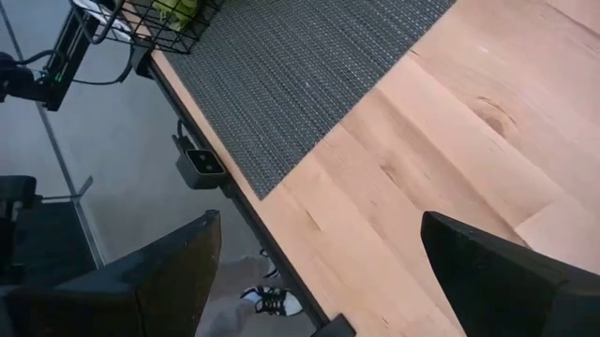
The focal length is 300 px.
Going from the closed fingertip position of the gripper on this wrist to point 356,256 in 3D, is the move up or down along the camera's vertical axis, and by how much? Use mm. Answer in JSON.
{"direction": "down", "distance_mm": 69}

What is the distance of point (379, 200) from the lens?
300 mm

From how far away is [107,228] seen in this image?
1994mm

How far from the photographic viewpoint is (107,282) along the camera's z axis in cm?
5.8

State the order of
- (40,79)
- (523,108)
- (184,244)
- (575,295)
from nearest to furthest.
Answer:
(575,295) < (184,244) < (523,108) < (40,79)

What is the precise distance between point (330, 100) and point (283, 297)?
41.93 inches

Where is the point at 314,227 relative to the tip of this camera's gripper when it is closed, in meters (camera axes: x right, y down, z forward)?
(0.008, 0.044, 0.226)

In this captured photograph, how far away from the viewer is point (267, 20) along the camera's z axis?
1.227ft

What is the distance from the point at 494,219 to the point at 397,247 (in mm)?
86

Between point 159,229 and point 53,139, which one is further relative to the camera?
point 53,139

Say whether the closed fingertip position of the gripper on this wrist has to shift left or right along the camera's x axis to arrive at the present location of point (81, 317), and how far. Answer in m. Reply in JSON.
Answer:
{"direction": "left", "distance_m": 0.043}

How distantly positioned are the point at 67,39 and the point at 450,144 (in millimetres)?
719

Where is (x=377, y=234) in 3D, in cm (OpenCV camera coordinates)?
(7.9, 6.2, 30.0)

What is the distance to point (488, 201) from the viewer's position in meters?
0.254

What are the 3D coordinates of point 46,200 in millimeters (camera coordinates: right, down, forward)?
(-1751, 204, 2097)

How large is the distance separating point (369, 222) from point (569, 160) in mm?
165

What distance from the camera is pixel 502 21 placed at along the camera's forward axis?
9.96 inches

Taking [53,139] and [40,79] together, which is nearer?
[40,79]

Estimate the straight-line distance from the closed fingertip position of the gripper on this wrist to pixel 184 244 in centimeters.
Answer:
5.1

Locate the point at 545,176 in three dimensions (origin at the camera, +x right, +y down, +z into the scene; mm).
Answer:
(195, 4, 236)

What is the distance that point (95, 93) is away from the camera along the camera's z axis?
6.908ft

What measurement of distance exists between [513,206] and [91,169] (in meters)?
2.480

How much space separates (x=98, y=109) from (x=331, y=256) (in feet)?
7.588

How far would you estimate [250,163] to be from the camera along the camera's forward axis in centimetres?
38.3

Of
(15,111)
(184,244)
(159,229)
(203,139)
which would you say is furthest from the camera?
(15,111)

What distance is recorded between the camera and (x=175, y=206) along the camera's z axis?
1.652 meters

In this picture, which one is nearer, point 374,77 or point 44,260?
point 374,77
